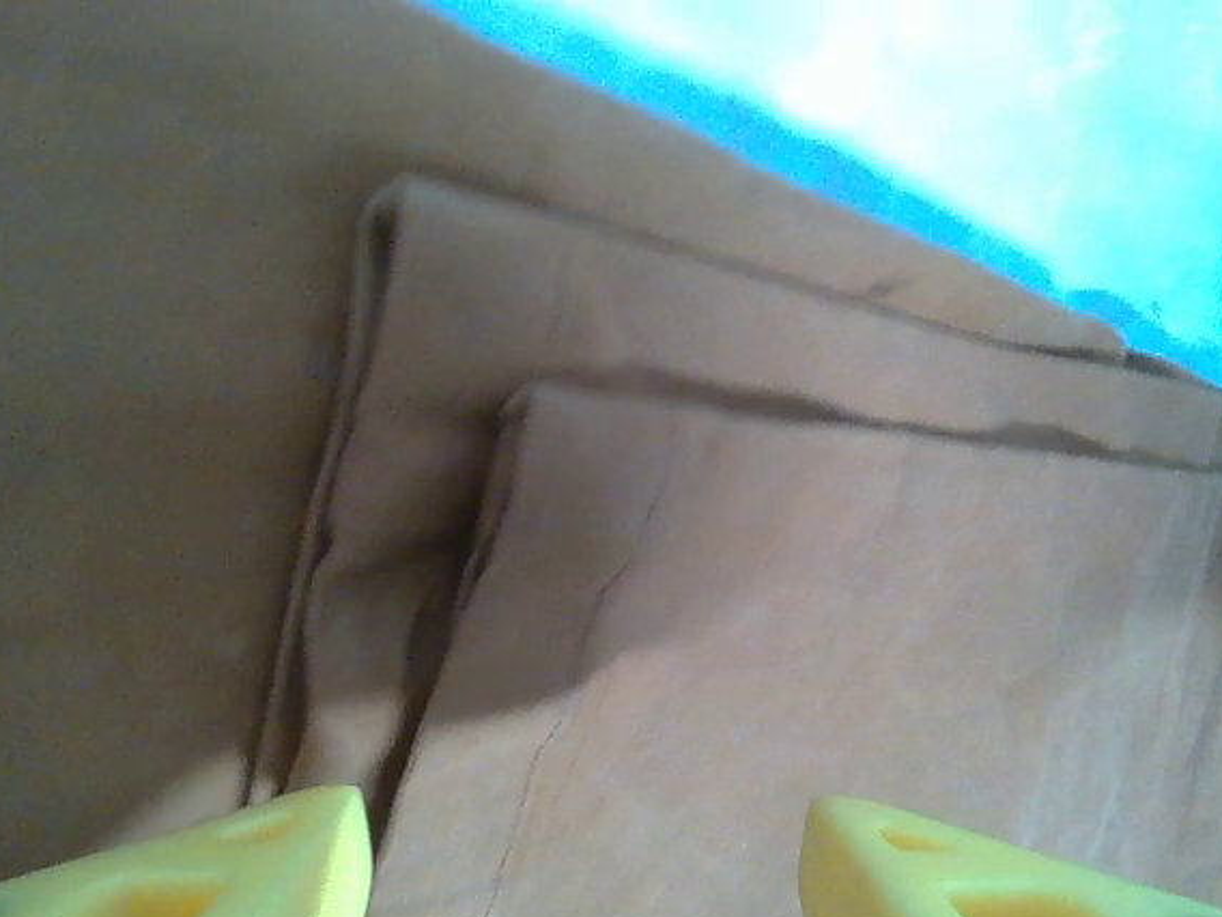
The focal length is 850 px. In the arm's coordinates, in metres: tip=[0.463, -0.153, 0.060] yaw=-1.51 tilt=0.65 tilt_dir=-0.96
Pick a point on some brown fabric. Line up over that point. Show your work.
Brown fabric: pixel (857, 657)
Where the gripper would land: (473, 745)
Gap right in the image ≈ 0.077 m
Gap up in the image ≈ 0.002 m
Image right, in the arm's axes = (cos(yaw), sin(yaw)) = (cos(-1.51), sin(-1.51)) = (0.061, -0.998)
Image up, in the arm's axes = (-sin(yaw), cos(yaw)) = (0.998, 0.061)
Move = gap right × image right + gap up × image up = 0.077 × (0.061, -0.998) + 0.002 × (0.998, 0.061) = (0.007, -0.077) m
New position = tip + move = (0.463, -0.153) + (0.007, -0.077) = (0.470, -0.230) m
Length of the move = √(0.007² + (-0.077)²) = 0.077 m
Lined up already (within 0.02 m)? 0.077 ≥ 0.02, so no
